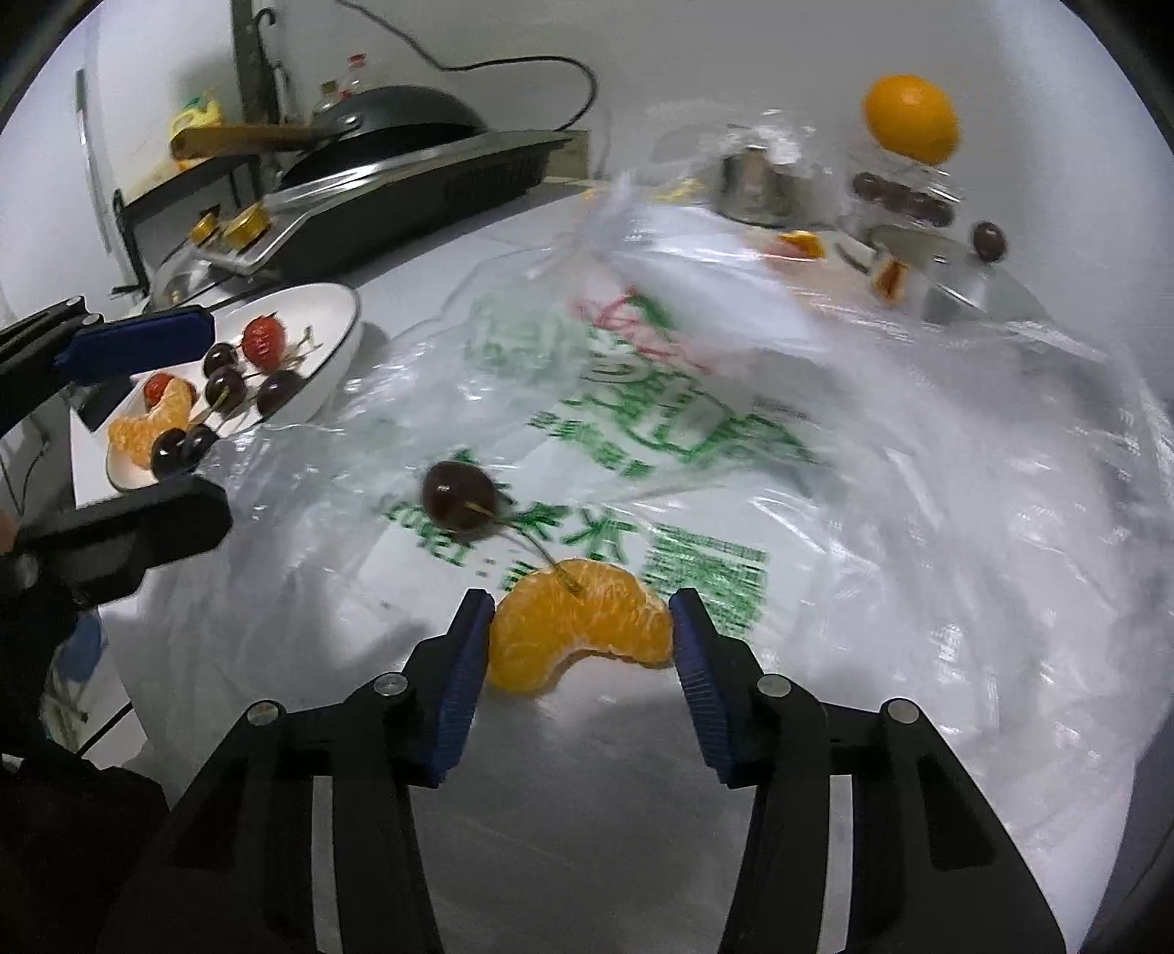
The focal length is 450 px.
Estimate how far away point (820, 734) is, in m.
0.060
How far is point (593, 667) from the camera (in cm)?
12.7
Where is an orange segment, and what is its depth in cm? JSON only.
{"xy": [580, 632], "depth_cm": 11.8}
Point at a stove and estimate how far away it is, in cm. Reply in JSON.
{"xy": [412, 169], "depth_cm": 29.4}
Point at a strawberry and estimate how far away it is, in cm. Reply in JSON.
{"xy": [263, 340], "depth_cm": 21.0}
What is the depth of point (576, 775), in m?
0.106
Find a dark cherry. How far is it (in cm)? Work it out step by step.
Pixel: (459, 496)
Endpoints: (420, 487), (501, 507)
Size in pixels = sqrt((501 - 420)^2 + (507 - 487)^2) = 83 px
Actual size ≈ 2.9 cm
Distance = focal length * actual size / size in pixels = 450 * 2.9 / 83 = 15.7 cm
